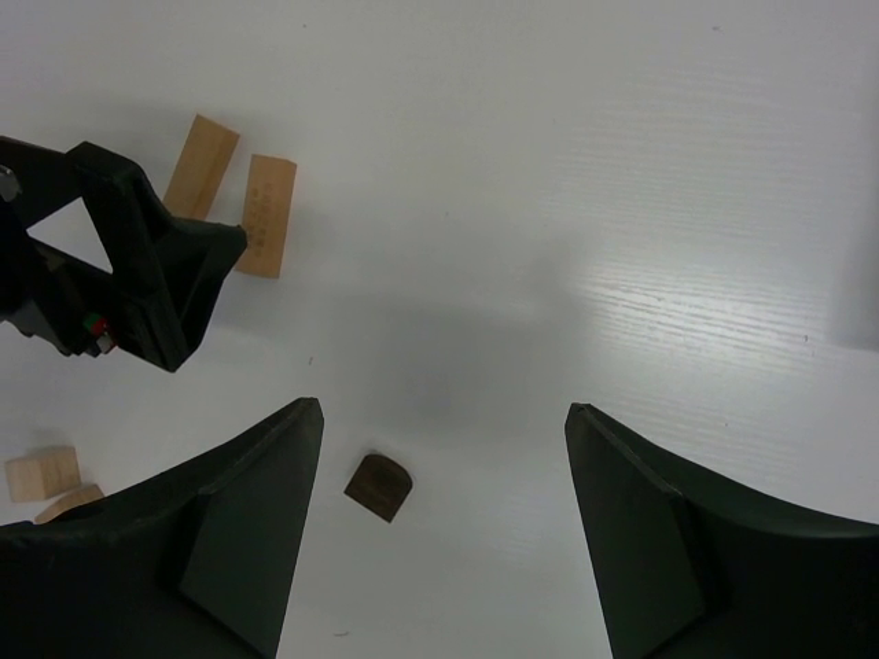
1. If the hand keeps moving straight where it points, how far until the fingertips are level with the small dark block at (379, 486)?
0.068 metres
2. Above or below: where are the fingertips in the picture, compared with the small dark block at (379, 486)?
above
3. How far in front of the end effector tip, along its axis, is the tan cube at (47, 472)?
0.094 metres
